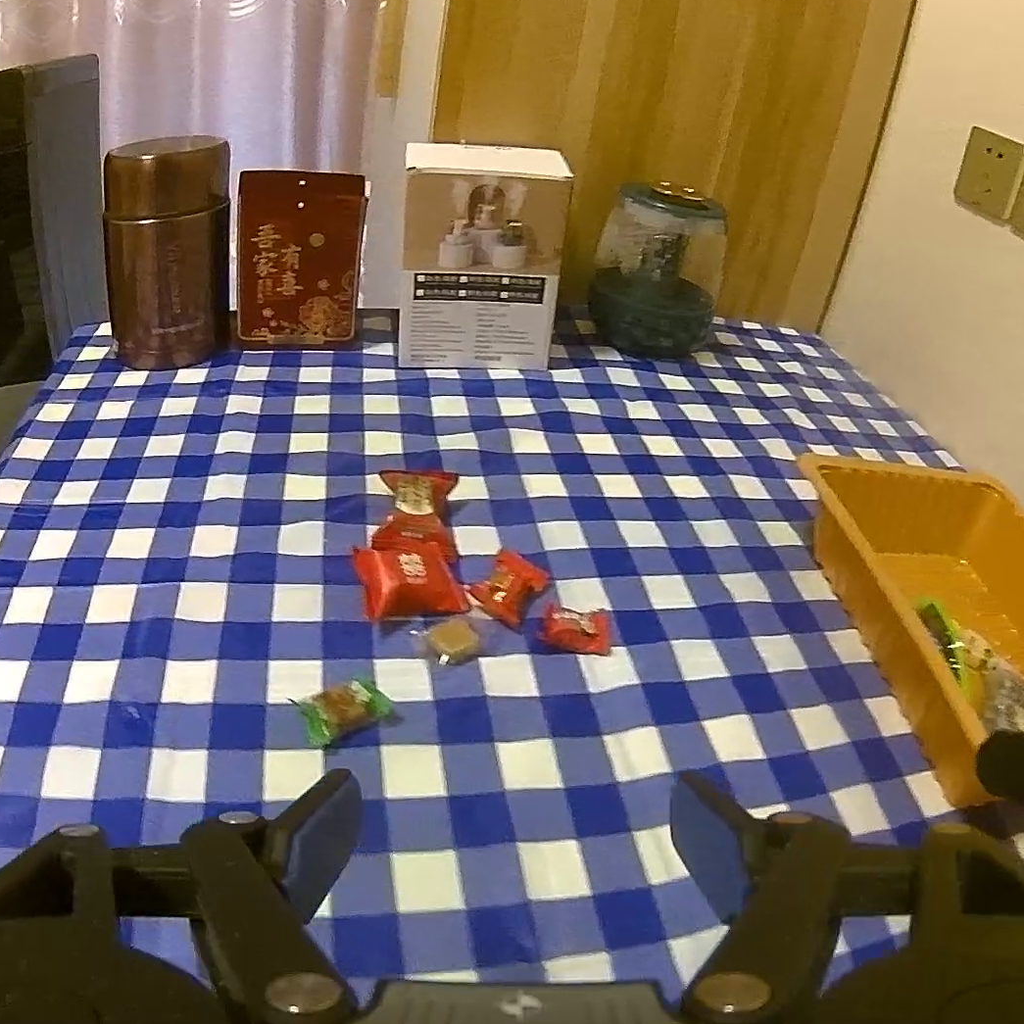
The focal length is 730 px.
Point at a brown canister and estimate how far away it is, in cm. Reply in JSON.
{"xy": [165, 190], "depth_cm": 46.5}
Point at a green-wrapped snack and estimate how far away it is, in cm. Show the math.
Pixel: (355, 704)
Edge pixels: (307, 727), (381, 693)
Span in pixels = √((381 - 307)² + (727 - 693)²) = 81 px
True span ≈ 3.9 cm
Distance = focal length · true span / span in pixels = 730 · 3.9 / 81 = 35.1 cm
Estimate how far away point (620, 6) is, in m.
0.51
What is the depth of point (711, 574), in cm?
46.0
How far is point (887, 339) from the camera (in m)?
0.72
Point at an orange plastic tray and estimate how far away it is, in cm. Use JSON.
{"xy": [900, 535], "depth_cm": 49.6}
